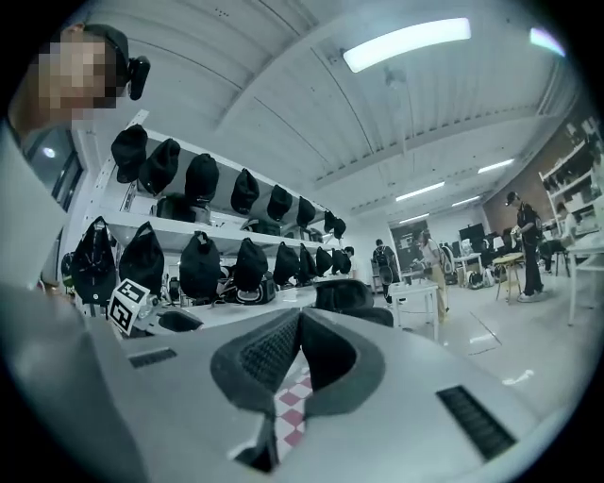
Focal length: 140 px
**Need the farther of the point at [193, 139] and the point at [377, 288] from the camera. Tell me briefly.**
The point at [377, 288] is the more distant one.

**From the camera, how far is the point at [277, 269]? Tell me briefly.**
0.79m from the camera.

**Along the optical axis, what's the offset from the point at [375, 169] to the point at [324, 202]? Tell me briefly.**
It's 1.05m farther away.

